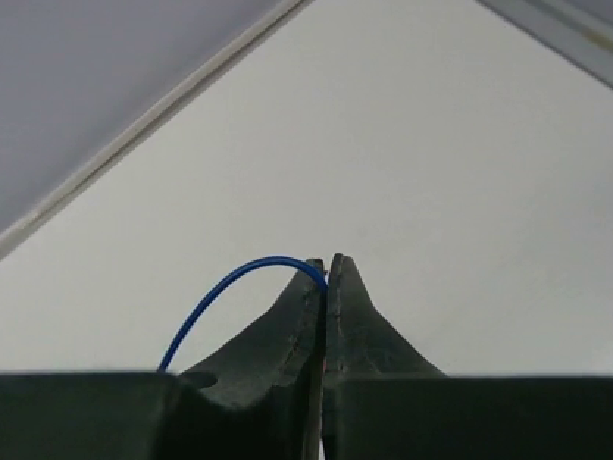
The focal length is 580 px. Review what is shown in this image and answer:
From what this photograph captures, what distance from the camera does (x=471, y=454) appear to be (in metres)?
0.031

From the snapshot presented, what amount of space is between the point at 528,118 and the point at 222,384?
0.398m

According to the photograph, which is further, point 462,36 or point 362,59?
point 362,59

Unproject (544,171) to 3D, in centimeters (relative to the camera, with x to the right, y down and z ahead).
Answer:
(16.6, -4.1, 39.3)

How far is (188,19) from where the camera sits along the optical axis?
0.590m

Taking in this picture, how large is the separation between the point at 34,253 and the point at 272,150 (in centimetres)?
27.5

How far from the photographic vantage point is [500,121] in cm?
42.7

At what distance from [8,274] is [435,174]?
44.5 cm

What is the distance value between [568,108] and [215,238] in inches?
11.85

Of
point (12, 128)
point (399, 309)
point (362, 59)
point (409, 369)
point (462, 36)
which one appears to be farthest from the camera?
point (12, 128)

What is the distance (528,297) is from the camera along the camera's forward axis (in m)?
0.362

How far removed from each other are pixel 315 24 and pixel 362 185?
20.8cm

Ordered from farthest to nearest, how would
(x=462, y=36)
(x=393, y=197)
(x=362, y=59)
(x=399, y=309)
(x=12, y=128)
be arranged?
1. (x=12, y=128)
2. (x=362, y=59)
3. (x=462, y=36)
4. (x=393, y=197)
5. (x=399, y=309)

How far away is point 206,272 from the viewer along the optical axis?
0.492 meters

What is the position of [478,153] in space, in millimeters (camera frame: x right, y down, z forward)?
(129, -57, 424)

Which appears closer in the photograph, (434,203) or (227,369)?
(227,369)

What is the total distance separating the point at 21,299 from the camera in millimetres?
583

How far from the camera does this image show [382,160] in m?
0.461

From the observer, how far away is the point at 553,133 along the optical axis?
403 mm

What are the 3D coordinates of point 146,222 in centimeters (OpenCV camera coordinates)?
(-14.8, -0.7, 55.2)

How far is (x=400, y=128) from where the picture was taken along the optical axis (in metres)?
0.467

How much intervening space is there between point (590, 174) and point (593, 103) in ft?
0.192

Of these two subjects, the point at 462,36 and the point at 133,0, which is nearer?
the point at 462,36
